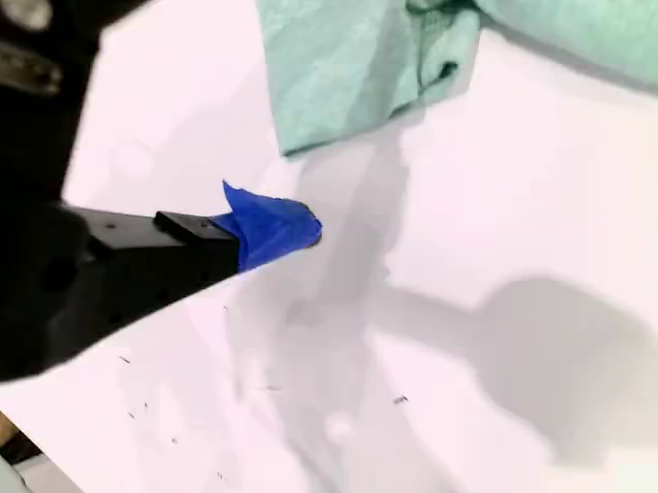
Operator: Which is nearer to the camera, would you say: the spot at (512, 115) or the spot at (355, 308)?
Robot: Measured from the camera, the closer of the spot at (512, 115) and the spot at (355, 308) is the spot at (512, 115).
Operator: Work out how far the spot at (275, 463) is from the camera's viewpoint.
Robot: The spot at (275, 463) has a depth from the camera of 15.4 cm.
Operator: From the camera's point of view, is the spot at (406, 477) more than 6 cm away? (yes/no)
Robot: Yes
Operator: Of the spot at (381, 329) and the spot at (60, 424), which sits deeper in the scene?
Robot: Of the spot at (381, 329) and the spot at (60, 424), the more remote from the camera is the spot at (60, 424).
